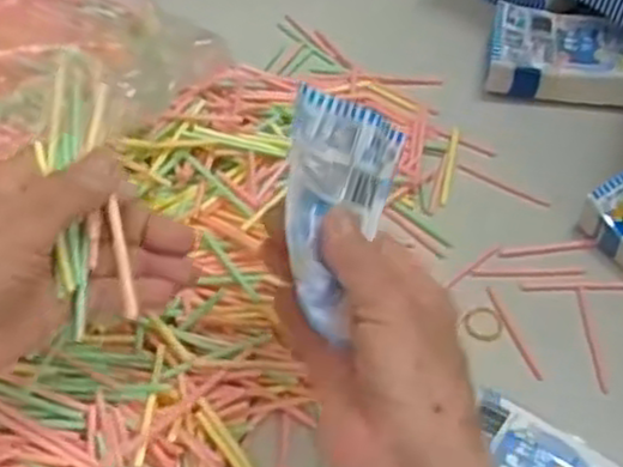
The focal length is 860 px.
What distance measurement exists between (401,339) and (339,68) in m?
0.324

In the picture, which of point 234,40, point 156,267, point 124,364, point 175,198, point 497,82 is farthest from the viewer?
point 234,40

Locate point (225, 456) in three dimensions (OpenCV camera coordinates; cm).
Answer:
(-4.1, 10.9, 42.1)

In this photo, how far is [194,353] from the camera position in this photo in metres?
0.436

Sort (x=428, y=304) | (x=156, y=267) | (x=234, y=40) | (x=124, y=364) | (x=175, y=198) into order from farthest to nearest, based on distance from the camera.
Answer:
(x=234, y=40) → (x=175, y=198) → (x=124, y=364) → (x=156, y=267) → (x=428, y=304)

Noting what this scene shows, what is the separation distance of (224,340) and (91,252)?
0.111 metres

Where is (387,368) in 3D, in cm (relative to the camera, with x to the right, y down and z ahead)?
(2.8, 4.9, 31.2)

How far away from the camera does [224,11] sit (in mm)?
656

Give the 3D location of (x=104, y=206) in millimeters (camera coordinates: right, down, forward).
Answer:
(-87, -11, 369)

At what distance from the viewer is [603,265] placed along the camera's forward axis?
0.480 m

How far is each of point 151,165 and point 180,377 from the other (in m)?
0.142

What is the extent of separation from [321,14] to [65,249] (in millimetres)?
385

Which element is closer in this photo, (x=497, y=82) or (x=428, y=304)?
(x=428, y=304)

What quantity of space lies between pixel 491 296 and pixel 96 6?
30.9 cm

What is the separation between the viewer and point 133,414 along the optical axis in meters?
0.419

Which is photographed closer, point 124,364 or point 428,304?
point 428,304

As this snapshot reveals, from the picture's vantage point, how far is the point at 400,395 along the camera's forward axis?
12.07 inches

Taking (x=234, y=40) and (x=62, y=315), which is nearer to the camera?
(x=62, y=315)

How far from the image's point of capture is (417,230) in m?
0.508

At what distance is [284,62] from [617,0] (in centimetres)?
23.6

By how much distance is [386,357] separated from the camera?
0.314 metres

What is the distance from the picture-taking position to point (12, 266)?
0.316m

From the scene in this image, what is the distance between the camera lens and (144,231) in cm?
38.8
